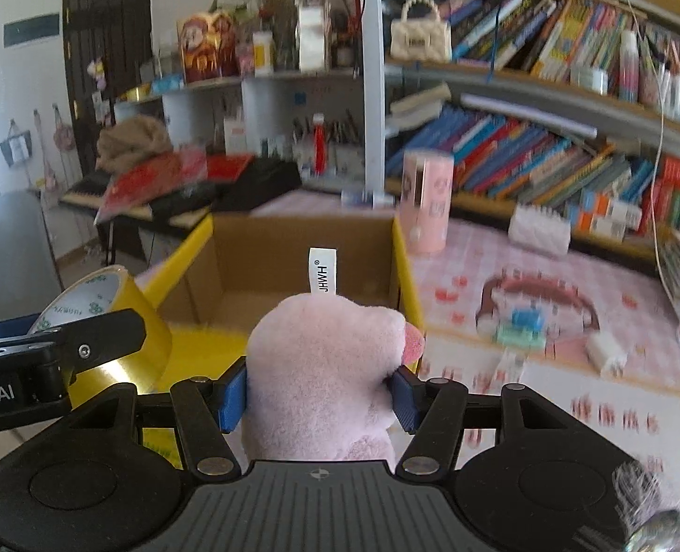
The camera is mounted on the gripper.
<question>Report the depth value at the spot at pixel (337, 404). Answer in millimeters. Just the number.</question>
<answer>109</answer>
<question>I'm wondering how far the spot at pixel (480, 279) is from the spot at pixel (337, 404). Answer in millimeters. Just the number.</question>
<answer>462</answer>
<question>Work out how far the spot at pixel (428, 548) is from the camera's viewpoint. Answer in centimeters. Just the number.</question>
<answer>3.6</answer>
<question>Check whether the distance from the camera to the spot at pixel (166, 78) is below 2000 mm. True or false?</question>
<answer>True</answer>
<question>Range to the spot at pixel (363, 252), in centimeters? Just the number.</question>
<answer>43.6</answer>
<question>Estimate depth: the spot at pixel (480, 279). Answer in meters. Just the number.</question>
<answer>0.514</answer>
